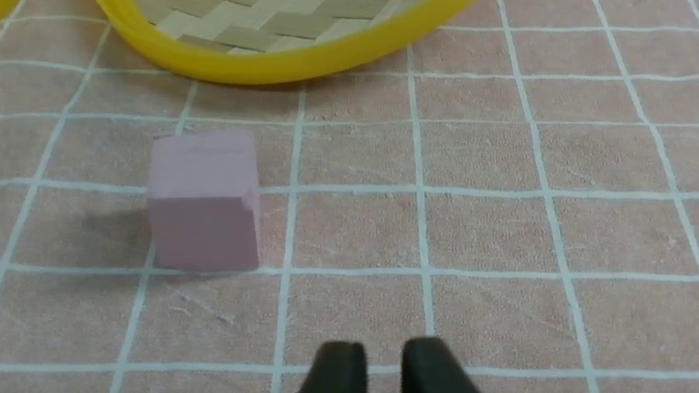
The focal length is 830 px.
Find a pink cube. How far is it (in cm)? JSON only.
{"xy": [205, 184], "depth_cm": 27.1}
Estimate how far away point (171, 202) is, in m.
0.268
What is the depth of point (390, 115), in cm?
35.8
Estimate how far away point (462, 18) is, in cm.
41.7
